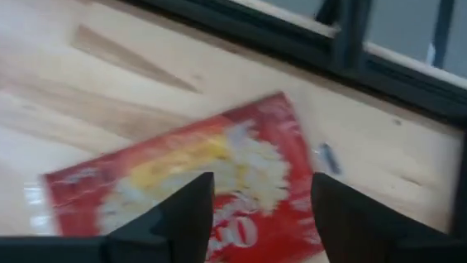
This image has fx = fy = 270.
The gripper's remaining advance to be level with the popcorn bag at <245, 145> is 6 centimeters.
